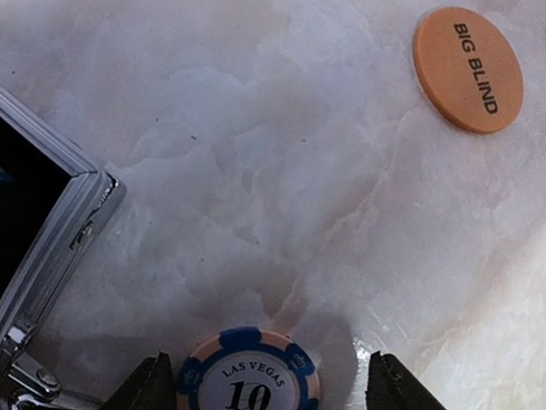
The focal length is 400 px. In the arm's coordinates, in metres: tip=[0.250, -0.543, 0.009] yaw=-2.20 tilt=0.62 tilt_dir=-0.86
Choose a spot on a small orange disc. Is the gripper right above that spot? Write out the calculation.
Small orange disc: at (468, 68)
Going straight down, the gripper lands at: (266, 369)
Gap right in the picture ≈ 0.072 m
Gap up in the picture ≈ 0.091 m
Picture right, in the arm's axes = (cos(yaw), sin(yaw)) = (cos(-2.20), sin(-2.20)) = (-0.589, -0.808)
Picture up, in the arm's axes = (-sin(yaw), cos(yaw)) = (0.808, -0.589)
Move = gap right × picture right + gap up × picture up = 0.072 × (-0.589, -0.808) + 0.091 × (0.808, -0.589) = (0.031, -0.112) m
Goal = tip + move = (0.250, -0.543) + (0.031, -0.112) = (0.281, -0.655) m
Length of the move = √(0.031² + (-0.112)²) = 0.116 m
Lined up (within 0.02 m)? 0.116 ≥ 0.02, so no
